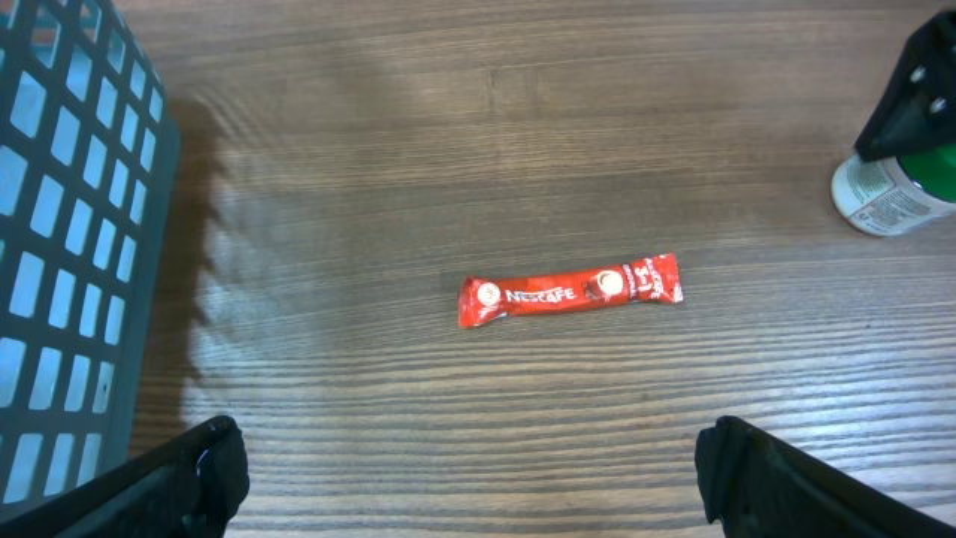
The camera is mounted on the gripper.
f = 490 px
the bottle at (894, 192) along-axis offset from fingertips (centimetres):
23.9
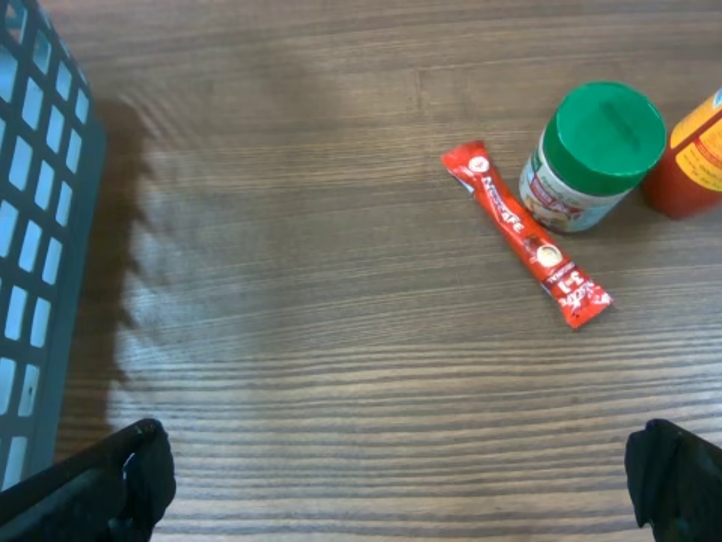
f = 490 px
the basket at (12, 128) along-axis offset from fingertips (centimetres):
17.7
